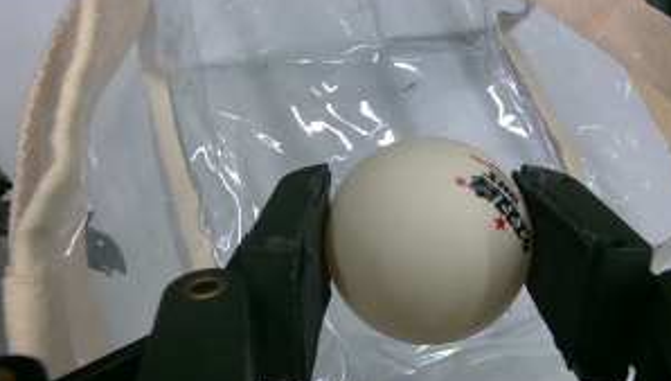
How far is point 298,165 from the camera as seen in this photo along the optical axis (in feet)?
0.953

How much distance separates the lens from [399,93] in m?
0.320

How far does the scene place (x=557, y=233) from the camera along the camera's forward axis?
0.256 ft

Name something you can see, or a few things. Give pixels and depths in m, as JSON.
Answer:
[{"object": "white ping-pong ball", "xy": [419, 244], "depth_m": 0.079}]

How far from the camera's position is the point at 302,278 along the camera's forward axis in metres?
0.075

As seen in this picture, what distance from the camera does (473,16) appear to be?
351 millimetres

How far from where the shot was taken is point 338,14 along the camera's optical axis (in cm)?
33.1

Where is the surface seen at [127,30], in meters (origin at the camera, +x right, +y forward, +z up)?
(-0.058, 0.141, 0.045)

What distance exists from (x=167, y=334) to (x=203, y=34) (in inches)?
10.88

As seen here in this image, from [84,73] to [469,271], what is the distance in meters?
0.076

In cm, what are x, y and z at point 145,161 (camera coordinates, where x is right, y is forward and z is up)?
(-10.3, 27.8, 1.6)

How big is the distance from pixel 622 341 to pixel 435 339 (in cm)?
3.0

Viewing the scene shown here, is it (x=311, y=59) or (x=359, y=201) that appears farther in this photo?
(x=311, y=59)

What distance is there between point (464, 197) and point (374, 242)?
0.017 metres

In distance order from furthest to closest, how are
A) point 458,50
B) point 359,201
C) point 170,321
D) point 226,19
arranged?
point 458,50 → point 226,19 → point 359,201 → point 170,321

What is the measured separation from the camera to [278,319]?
0.246 ft

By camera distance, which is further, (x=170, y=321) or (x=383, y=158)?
(x=383, y=158)

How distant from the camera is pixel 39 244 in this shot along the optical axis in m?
0.085
